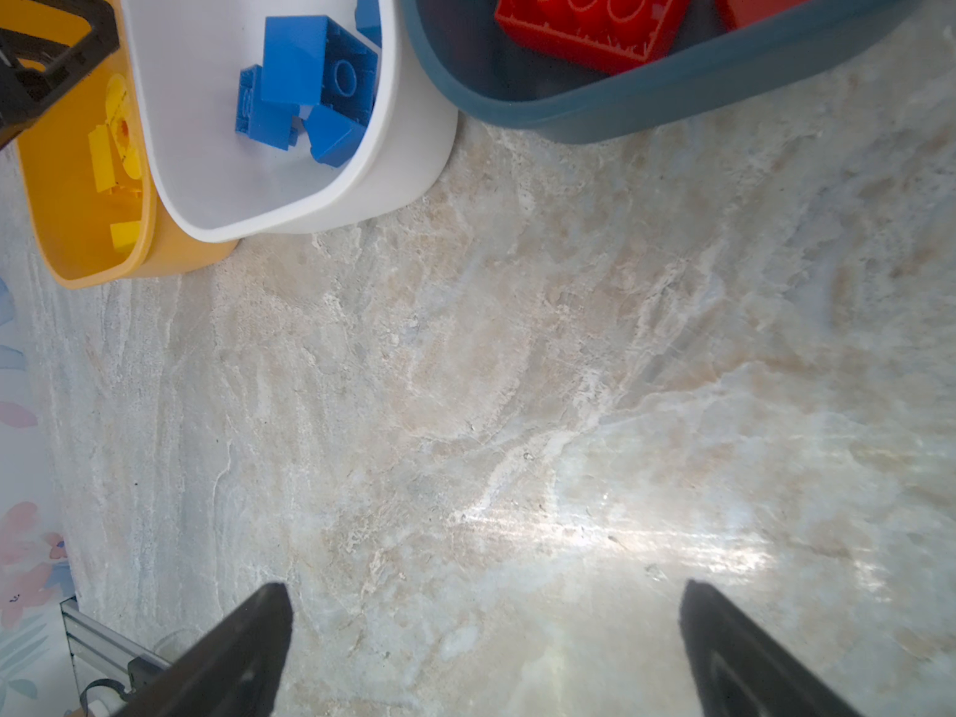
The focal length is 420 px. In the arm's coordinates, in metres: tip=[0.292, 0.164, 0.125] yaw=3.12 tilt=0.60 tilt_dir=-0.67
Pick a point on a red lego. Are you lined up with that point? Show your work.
Red lego: at (605, 34)
Where the gripper would land if it went straight down: (597, 457)
Offset right in the picture ≈ 0.004 m
Offset up in the picture ≈ 0.158 m
Picture right, in the arm's axes = (cos(yaw), sin(yaw)) = (cos(3.12), sin(3.12)) = (-1.000, 0.022)
Picture up, in the arm's axes = (-sin(yaw), cos(yaw)) = (-0.022, -1.000)
Move = offset right × picture right + offset up × picture up = 0.004 × (-1.000, 0.022) + 0.158 × (-0.022, -1.000) = (-0.007, -0.158) m
Goal = tip + move = (0.292, 0.164) + (-0.007, -0.158) = (0.285, 0.006) m
Distance to move = √((-0.007)² + (-0.158)²) = 0.158 m
Lined up (within 0.02 m)? 0.158 ≥ 0.02, so no
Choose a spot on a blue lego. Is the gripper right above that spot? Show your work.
Blue lego: at (264, 119)
Where the gripper would land if it went straight down: (597, 457)
Offset right in the picture ≈ -0.163 m
Offset up in the picture ≈ 0.155 m
Picture right, in the arm's axes = (cos(yaw), sin(yaw)) = (cos(3.12), sin(3.12)) = (-1.000, 0.022)
Picture up, in the arm's axes = (-sin(yaw), cos(yaw)) = (-0.022, -1.000)
Move = offset right × picture right + offset up × picture up = -0.163 × (-1.000, 0.022) + 0.155 × (-0.022, -1.000) = (0.160, -0.159) m
Goal = tip + move = (0.292, 0.164) + (0.160, -0.159) = (0.452, 0.005) m
Distance to move = √(0.160² + (-0.159)²) = 0.226 m
Lined up (within 0.02 m)? 0.226 ≥ 0.02, so no
